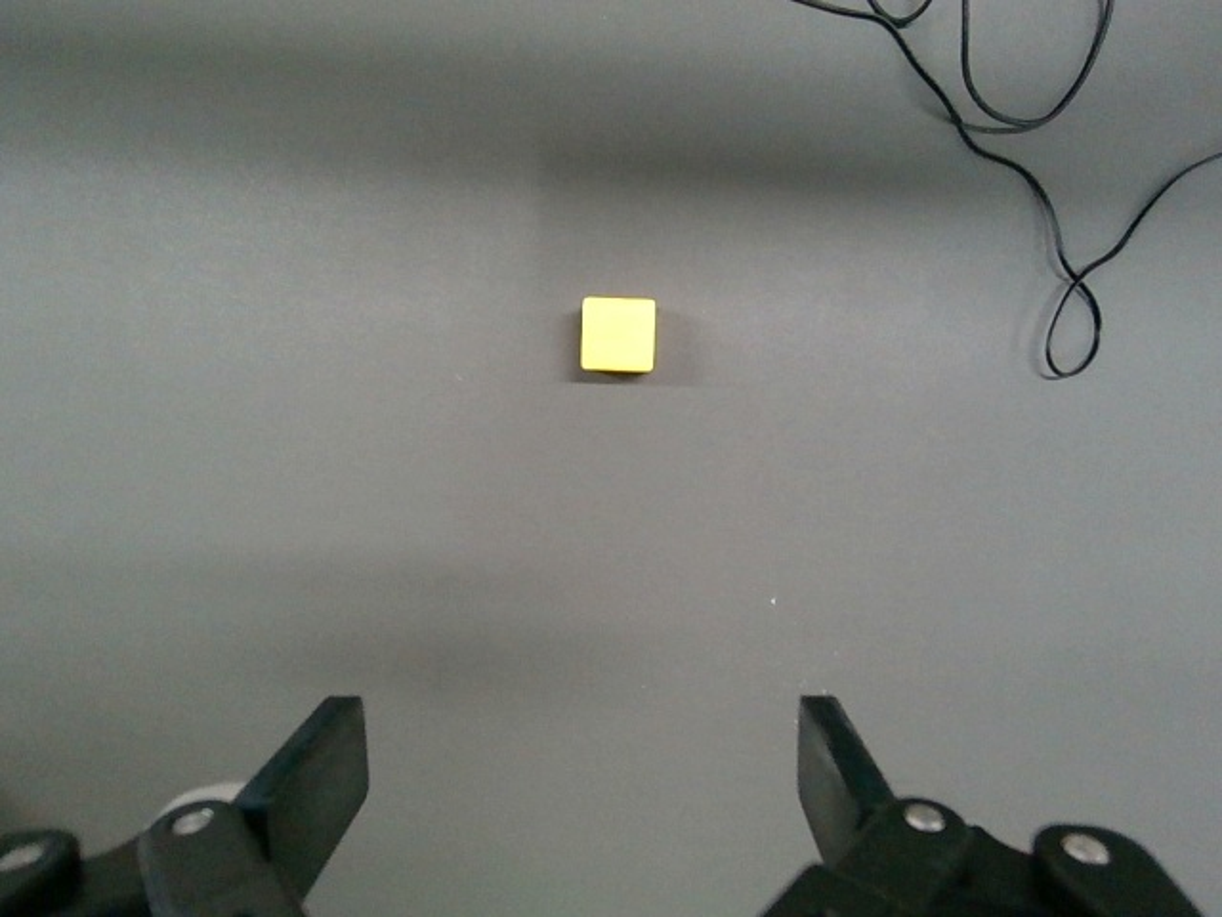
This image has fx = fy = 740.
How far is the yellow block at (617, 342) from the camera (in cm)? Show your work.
Actual size ~ 5.1 cm
Edge pixels: (616, 372), (620, 299)
Apparent size = sqrt((620 - 616)**2 + (372 - 299)**2) = 73 px
Distance = focal length * actual size / apparent size = 740 * 5.1 / 73 = 51.7 cm
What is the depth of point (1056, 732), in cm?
59.4
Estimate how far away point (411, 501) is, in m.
0.58
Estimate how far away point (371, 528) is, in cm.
58.7
